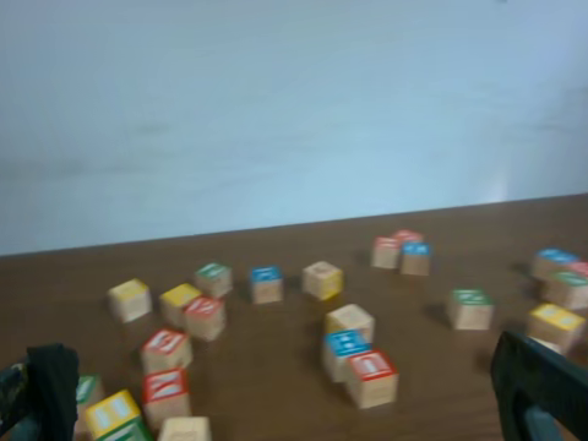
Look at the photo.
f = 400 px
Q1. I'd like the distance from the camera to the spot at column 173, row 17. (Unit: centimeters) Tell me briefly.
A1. 51 cm from the camera.

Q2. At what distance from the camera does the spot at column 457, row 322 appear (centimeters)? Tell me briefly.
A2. Roughly 42 cm.

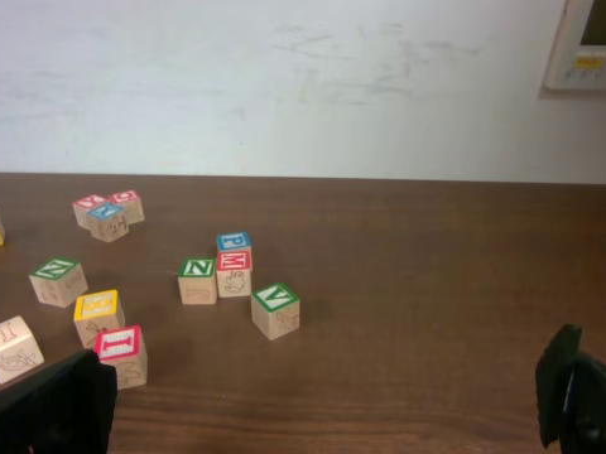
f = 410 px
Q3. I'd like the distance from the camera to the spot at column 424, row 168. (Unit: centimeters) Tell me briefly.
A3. 62 cm from the camera.

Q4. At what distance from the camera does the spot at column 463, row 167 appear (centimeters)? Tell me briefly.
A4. Roughly 62 cm.

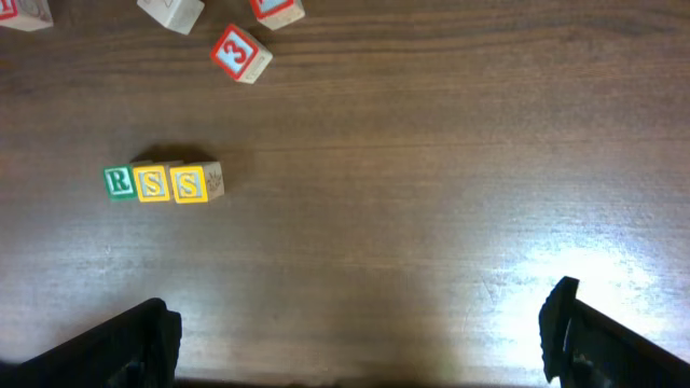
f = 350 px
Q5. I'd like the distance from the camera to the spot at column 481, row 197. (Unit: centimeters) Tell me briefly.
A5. 29 cm from the camera.

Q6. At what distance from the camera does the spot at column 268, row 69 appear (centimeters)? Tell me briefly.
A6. Roughly 29 cm.

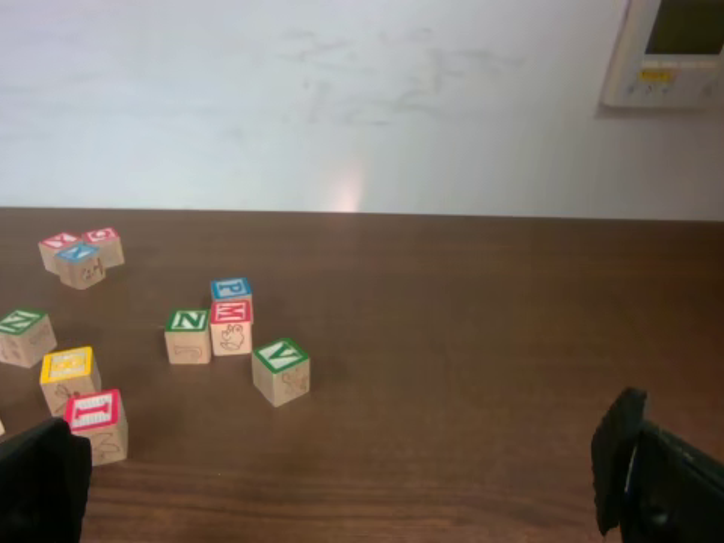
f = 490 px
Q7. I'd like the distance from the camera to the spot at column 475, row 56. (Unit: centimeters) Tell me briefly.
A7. 55 cm from the camera.

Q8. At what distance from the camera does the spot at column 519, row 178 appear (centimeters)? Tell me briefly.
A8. Roughly 63 cm.

